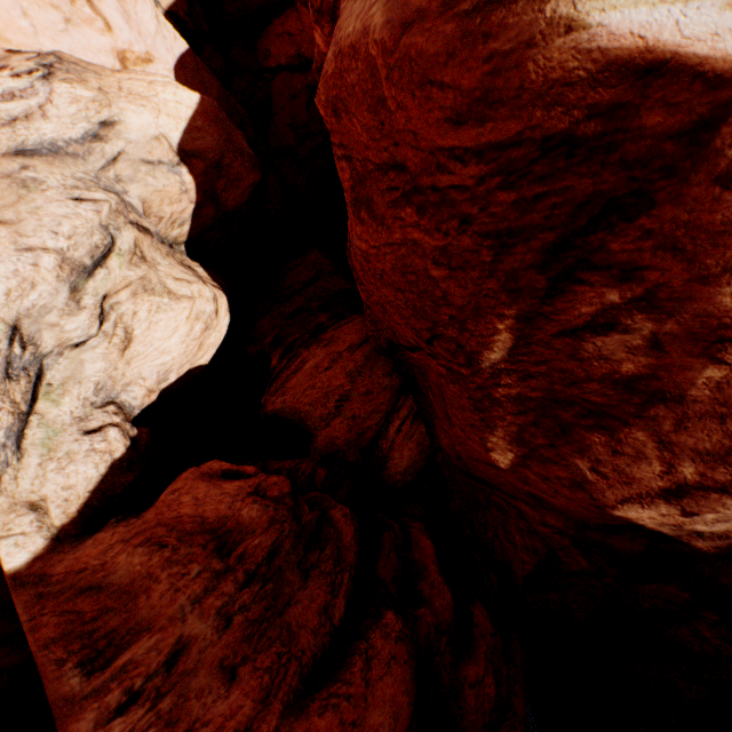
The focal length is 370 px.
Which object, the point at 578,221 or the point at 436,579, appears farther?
the point at 436,579

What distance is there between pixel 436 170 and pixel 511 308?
2199mm

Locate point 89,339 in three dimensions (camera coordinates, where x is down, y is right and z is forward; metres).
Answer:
(-0.54, -5.51, 7.30)

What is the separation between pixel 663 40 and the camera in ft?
10.2

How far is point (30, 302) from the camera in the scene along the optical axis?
611 centimetres

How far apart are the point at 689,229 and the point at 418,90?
3385mm

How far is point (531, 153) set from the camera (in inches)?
167

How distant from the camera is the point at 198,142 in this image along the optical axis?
862 centimetres

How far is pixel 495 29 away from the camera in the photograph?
3.62 meters

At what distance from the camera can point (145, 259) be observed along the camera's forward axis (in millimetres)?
8125

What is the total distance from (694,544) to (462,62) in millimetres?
7691

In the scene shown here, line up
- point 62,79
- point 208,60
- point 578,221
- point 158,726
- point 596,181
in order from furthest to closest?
point 208,60 → point 62,79 → point 158,726 → point 578,221 → point 596,181

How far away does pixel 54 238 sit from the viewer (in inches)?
246

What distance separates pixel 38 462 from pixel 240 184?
27.8 ft

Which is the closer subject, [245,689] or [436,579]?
[245,689]

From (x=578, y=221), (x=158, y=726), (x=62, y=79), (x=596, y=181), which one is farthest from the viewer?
(x=62, y=79)

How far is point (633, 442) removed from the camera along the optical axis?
4.97 metres

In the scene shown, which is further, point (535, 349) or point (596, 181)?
point (535, 349)

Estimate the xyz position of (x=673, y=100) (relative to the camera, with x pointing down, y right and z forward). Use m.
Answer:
(-2.42, 2.79, 3.33)

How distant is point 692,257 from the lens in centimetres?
361

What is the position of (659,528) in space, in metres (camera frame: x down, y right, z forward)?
(2.67, 4.81, 6.00)

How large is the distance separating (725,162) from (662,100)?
2.64 ft

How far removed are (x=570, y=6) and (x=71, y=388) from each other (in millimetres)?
9218
